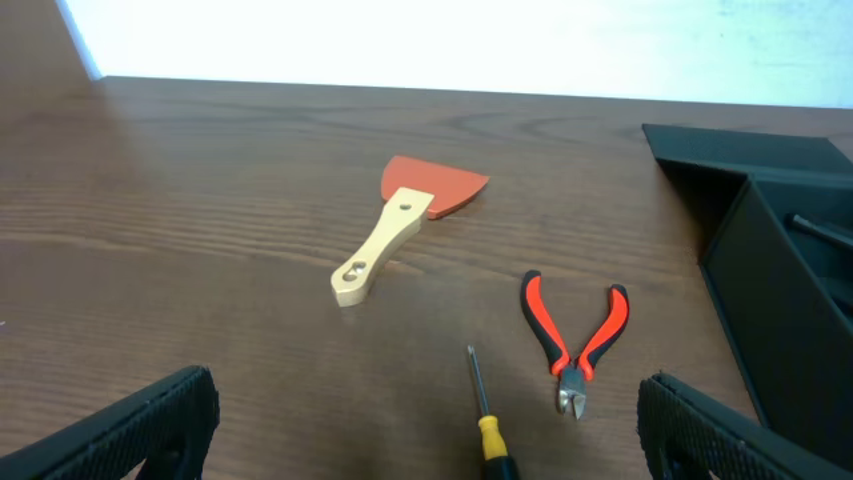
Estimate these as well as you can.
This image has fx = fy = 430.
**Question:** The screwdriver located at (499,458): lateral and vertical shift needed to align the TCP?
**Answer:** Right by 0.035 metres and down by 0.117 metres

**Question:** Verify: TCP axis passes within 0.04 metres of the orange scraper. (Y/N)
**Answer:** N

**Question:** fingertips to the pliers under 0.33 metres? (Y/N)
**Answer:** Y

**Question:** Give the depth of the screwdriver located at (499,458) relative to the camera.
**Answer:** 0.212 metres

